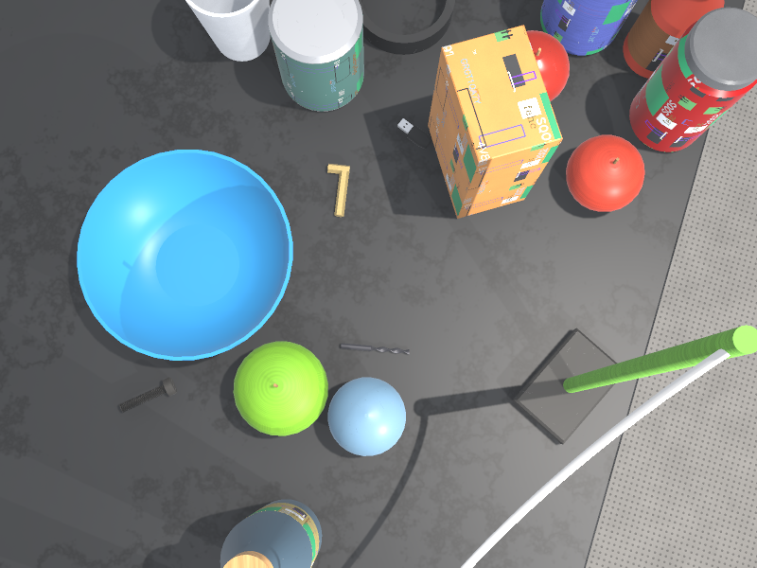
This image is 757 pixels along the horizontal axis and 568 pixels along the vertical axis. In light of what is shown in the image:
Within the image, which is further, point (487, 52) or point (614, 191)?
point (614, 191)

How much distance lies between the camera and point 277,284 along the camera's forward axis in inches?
28.50

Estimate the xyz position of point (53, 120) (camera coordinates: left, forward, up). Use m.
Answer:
(0.289, 0.786, 0.145)

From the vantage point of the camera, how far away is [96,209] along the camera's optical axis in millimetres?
719

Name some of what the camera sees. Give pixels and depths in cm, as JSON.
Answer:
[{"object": "hex key", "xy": [341, 186], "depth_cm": 77.0}, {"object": "bolt", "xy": [150, 395], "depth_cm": 73.5}]

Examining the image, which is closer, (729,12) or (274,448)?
(729,12)

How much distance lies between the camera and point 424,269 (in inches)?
30.13

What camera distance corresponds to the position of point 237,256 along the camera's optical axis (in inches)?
30.01

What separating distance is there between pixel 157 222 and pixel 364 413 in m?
0.249

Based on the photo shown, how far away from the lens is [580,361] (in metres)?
0.738

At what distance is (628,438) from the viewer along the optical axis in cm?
167.9

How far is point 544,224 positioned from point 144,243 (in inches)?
13.64

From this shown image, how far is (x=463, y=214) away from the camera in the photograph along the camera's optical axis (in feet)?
2.500

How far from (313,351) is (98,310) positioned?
0.584 feet

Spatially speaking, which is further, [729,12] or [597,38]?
[597,38]

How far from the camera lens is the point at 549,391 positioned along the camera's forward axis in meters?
0.733

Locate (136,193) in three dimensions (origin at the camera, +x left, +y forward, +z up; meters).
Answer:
(0.203, 0.743, 0.076)

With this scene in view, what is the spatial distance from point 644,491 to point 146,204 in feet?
4.048
